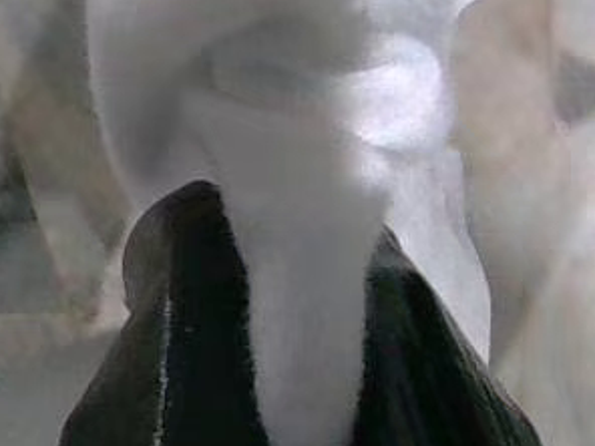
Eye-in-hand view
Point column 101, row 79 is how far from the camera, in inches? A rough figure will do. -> 4 inches.
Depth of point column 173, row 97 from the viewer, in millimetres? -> 93 millimetres.
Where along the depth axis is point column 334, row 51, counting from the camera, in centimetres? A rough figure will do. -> 9 centimetres.
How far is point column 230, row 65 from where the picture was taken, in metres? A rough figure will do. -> 0.09 metres.
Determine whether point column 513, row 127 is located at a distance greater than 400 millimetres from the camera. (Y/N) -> Y.
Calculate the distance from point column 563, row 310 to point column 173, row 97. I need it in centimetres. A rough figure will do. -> 60 centimetres.
